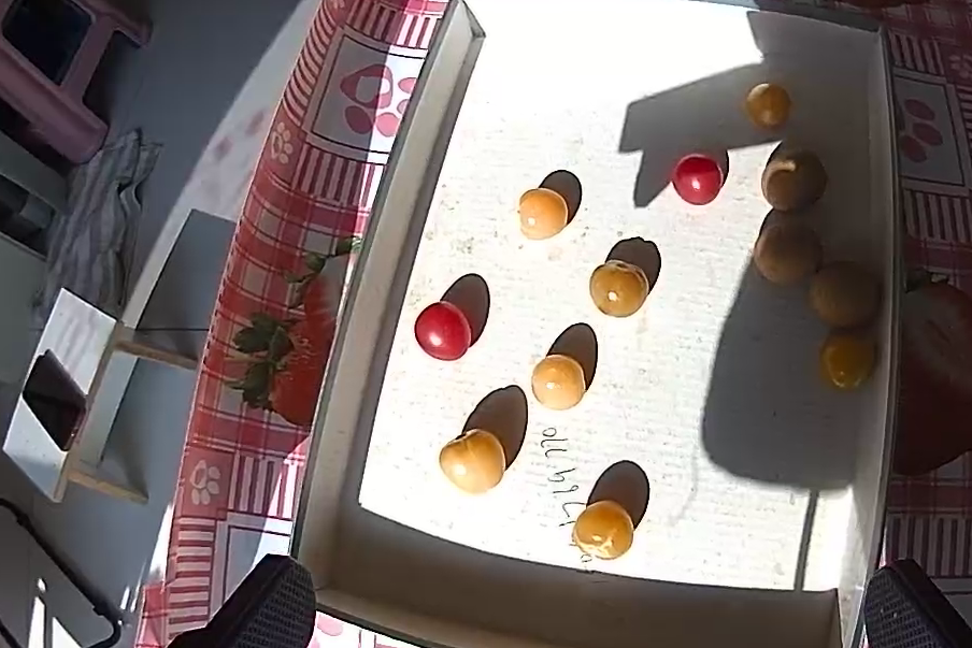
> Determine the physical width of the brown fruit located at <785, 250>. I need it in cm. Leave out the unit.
2.6
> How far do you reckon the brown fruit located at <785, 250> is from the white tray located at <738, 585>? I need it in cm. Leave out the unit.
12.6
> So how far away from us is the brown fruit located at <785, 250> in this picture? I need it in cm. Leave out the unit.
24.0
